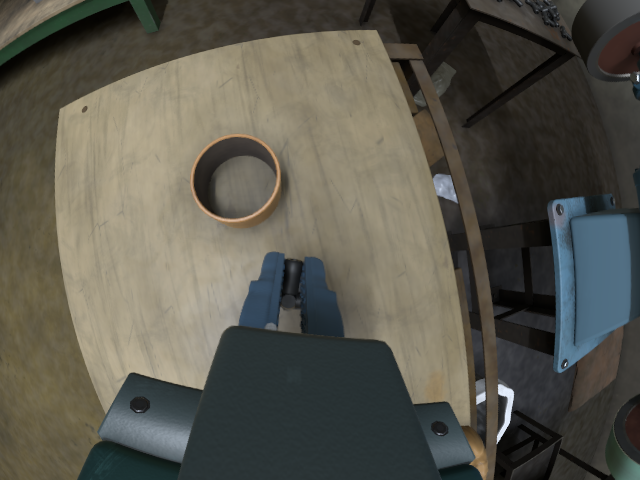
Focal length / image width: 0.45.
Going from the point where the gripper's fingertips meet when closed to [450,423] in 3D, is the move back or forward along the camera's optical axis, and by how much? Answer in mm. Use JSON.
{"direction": "back", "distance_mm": 113}

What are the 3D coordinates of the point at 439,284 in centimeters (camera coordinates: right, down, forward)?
(12.7, 4.7, 28.4)

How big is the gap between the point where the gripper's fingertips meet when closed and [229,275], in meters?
0.116

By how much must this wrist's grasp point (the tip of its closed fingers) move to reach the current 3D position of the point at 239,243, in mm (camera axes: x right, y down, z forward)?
(-60, -13, 94)

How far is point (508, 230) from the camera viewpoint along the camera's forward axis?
1.445ft

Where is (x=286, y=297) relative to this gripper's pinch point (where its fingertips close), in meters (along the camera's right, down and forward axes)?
(-0.003, 0.016, -0.008)

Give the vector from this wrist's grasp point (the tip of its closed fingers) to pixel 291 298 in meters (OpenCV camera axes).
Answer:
(0.000, 0.017, -0.008)

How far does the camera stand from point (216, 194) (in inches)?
10.27

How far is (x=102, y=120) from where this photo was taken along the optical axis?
9.73 inches

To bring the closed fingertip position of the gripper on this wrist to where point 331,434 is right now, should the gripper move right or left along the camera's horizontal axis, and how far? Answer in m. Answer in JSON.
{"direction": "right", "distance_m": 0.017}

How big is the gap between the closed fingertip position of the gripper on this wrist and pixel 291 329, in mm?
118

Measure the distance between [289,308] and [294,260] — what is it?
0.092ft

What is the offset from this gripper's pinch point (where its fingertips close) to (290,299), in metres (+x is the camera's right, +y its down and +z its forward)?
(-0.001, 0.018, -0.008)

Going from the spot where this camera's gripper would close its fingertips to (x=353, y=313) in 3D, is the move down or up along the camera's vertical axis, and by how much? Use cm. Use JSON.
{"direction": "down", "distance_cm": 5.5}

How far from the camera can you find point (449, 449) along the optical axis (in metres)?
0.047

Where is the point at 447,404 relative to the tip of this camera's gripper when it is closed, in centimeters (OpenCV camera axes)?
(4.9, 2.6, -10.7)

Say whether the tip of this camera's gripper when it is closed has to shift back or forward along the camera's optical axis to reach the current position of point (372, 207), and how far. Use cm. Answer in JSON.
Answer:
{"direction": "forward", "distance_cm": 11.2}

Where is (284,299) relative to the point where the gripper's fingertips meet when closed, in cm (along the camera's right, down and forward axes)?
(-0.4, 1.8, -0.8)
